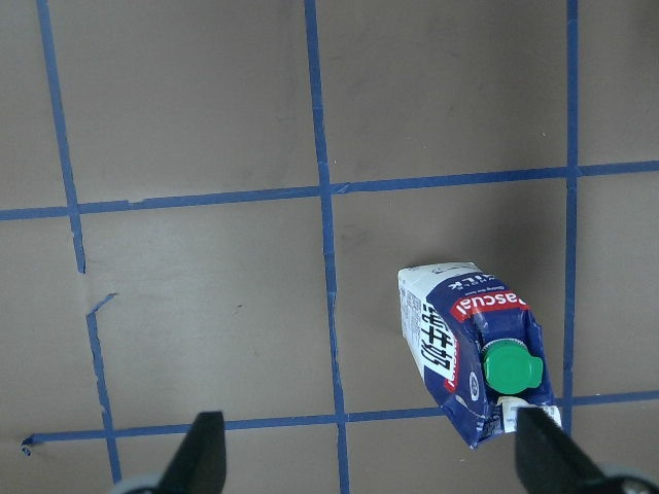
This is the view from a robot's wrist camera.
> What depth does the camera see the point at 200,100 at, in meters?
0.447
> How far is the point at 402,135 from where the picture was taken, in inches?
17.8
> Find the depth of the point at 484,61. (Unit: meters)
0.441
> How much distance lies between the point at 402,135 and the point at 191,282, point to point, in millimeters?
251
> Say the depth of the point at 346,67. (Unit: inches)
17.4
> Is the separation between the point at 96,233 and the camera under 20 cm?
no
